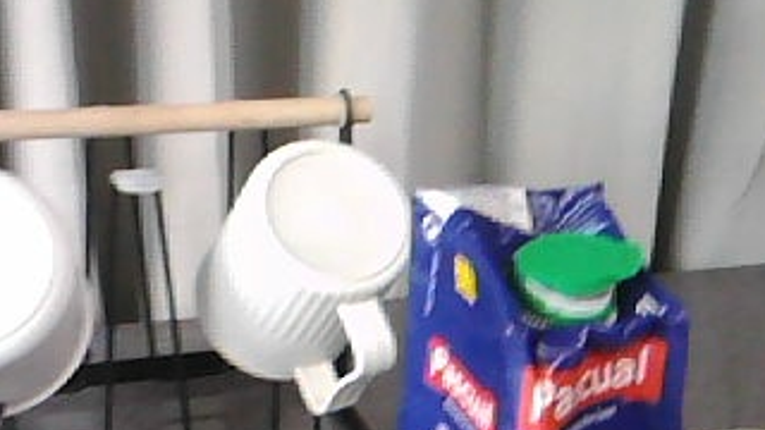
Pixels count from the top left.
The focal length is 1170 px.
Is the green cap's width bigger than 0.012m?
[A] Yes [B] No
A
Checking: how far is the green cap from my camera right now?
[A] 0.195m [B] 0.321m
B
